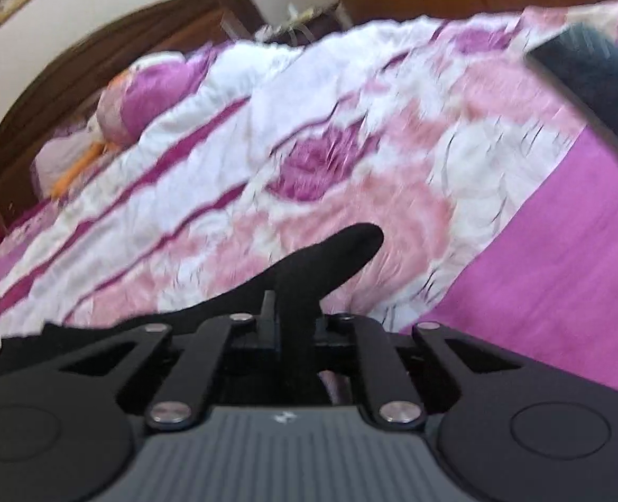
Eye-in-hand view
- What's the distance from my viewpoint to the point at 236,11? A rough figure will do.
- 1.8 m
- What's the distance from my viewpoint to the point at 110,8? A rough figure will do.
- 1.6 m
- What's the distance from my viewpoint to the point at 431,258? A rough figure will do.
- 0.2 m
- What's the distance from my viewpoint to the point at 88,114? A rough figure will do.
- 1.8 m
